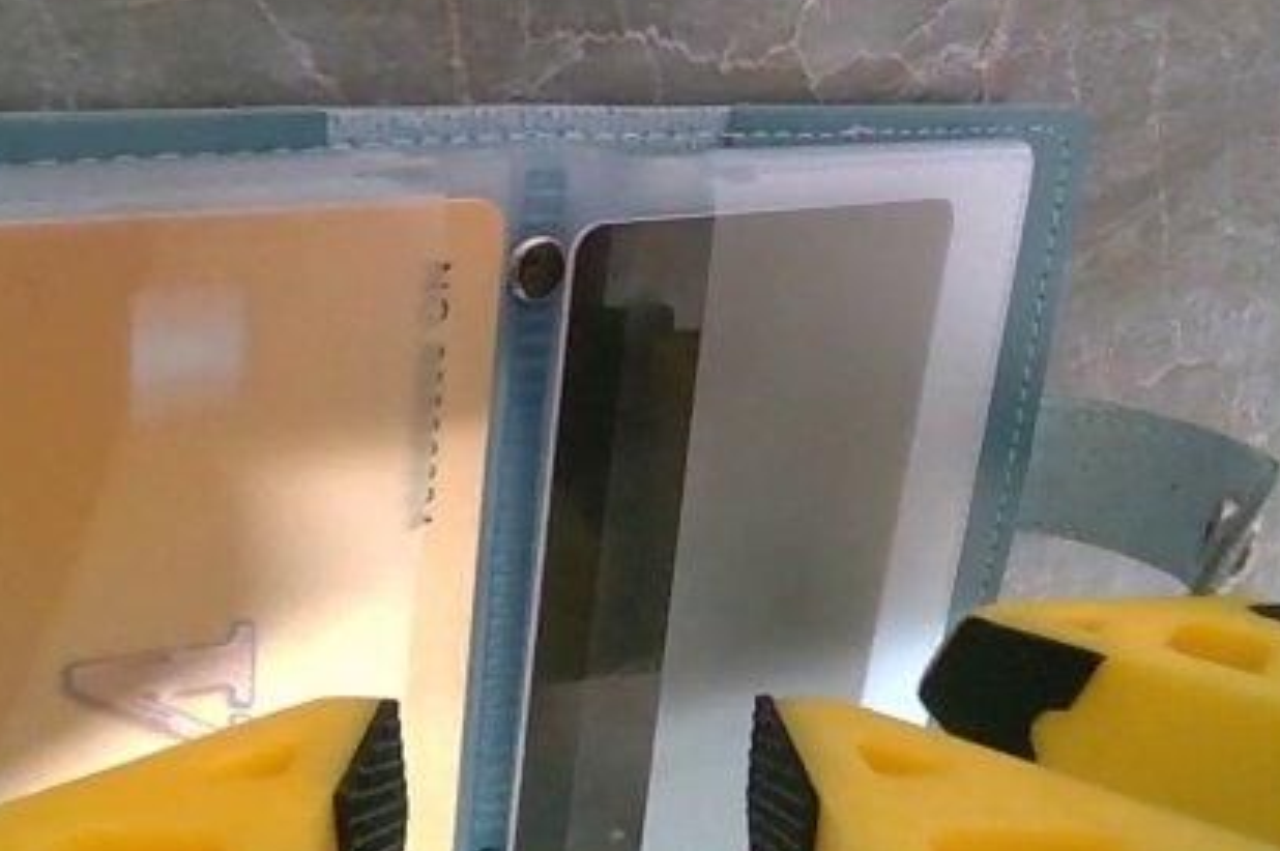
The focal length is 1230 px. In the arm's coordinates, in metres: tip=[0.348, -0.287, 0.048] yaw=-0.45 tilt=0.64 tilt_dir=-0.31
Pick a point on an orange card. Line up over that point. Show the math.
Orange card: pixel (113, 520)
Spot straight below the gripper: (417, 602)
Offset right in the image ≈ -0.025 m
Offset up in the image ≈ 0.018 m
Image right, in the arm's axes = (cos(yaw), sin(yaw)) = (cos(-0.45), sin(-0.45)) = (0.900, -0.435)
Image up, in the arm's axes = (-sin(yaw), cos(yaw)) = (0.435, 0.900)
Move = offset right · image right + offset up · image up = -0.025 · (0.900, -0.435) + 0.018 · (0.435, 0.900) = (-0.015, 0.027) m
Goal = tip + move = (0.348, -0.287) + (-0.015, 0.027) = (0.333, -0.260) m
Length of the move = √((-0.015)² + 0.027²) = 0.031 m
Lined up before the move (within 0.02 m)? 0.031 ≥ 0.02, so no
